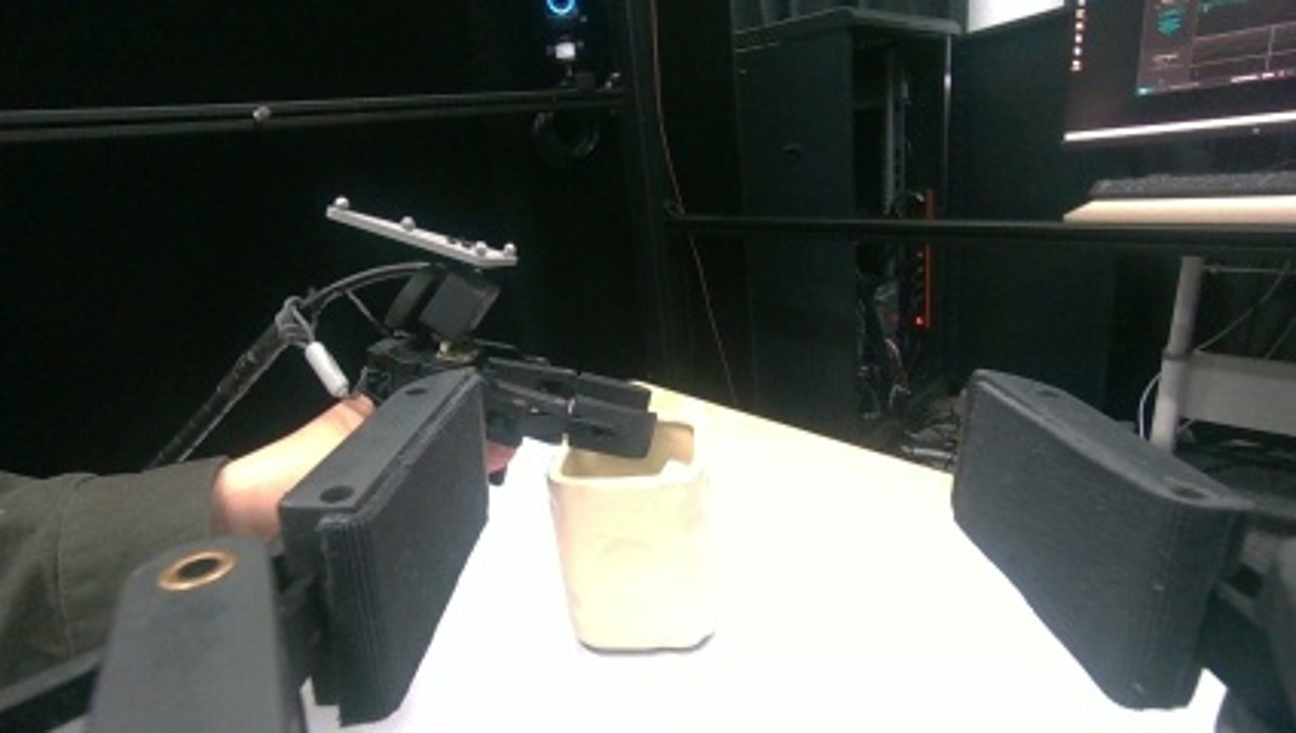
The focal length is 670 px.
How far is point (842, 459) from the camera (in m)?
0.57
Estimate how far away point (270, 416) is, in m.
1.09
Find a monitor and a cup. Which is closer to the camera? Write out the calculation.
Monitor: pixel (1187, 59), depth ≈ 124.2 cm
Cup: pixel (637, 557), depth ≈ 33.1 cm
Comparison: 33.1 < 124.2
Closer to the camera: cup
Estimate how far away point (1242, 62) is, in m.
1.20
